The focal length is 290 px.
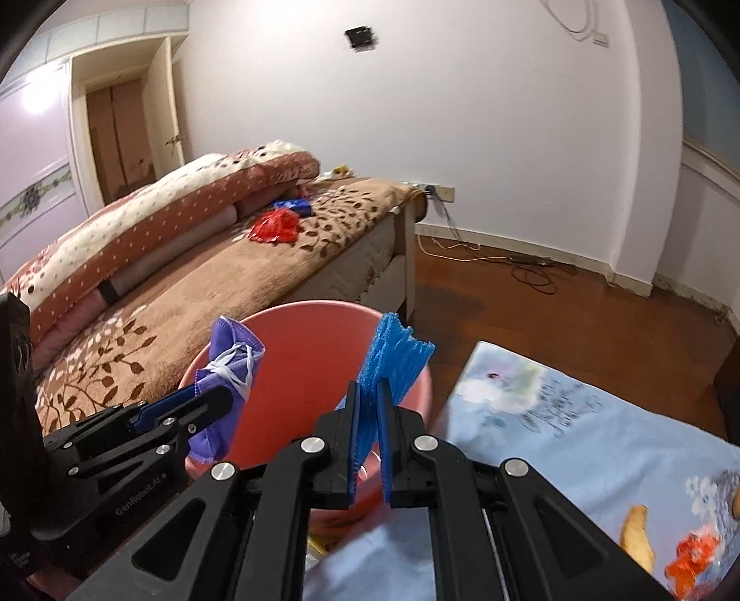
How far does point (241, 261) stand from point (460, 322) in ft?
2.783

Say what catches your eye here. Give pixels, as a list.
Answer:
- blue foam net (392, 357)

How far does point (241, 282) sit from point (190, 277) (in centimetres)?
10.8

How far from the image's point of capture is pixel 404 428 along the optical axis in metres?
0.086

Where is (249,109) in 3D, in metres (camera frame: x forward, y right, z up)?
(1.720, -0.910, 1.469)

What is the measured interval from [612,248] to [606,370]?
82.6 centimetres

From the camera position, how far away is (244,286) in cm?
40.2

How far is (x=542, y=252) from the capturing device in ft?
4.629

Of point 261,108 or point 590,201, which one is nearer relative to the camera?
point 590,201

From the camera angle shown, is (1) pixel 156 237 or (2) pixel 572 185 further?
(2) pixel 572 185

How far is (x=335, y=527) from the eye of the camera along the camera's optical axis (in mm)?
203

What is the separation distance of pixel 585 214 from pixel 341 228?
138.6cm

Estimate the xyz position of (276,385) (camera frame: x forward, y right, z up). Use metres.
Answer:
(0.327, -0.112, -0.102)

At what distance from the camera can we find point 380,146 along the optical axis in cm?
154.2

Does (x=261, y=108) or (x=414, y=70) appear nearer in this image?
(x=414, y=70)

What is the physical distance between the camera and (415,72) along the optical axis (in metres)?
1.191

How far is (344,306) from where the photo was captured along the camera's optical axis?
0.298m

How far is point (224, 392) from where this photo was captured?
148 millimetres
